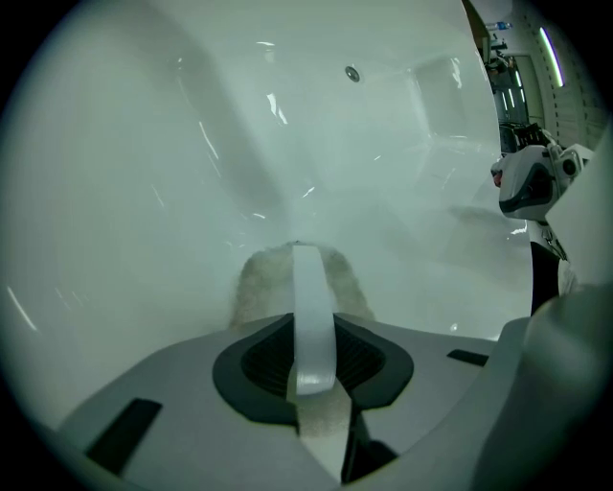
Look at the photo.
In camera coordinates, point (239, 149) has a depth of 22.9 centimeters.
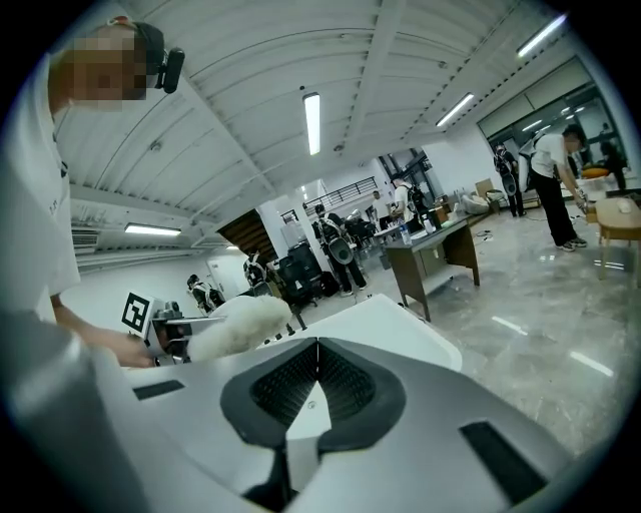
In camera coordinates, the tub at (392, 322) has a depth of 69.7 centimeters.
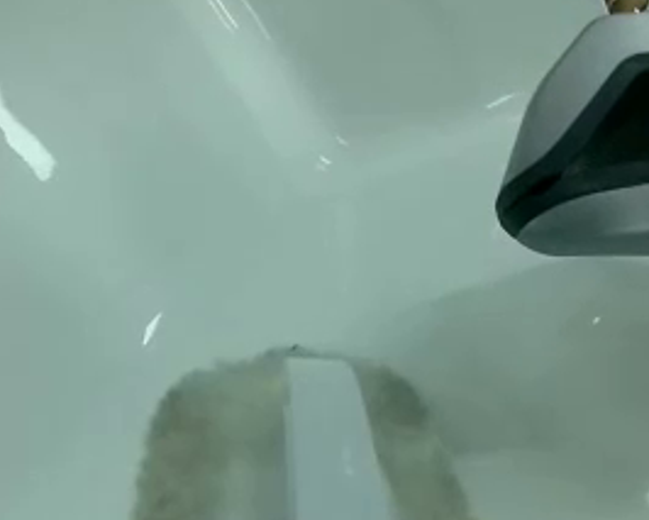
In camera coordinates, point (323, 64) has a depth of 51.6 centimeters.
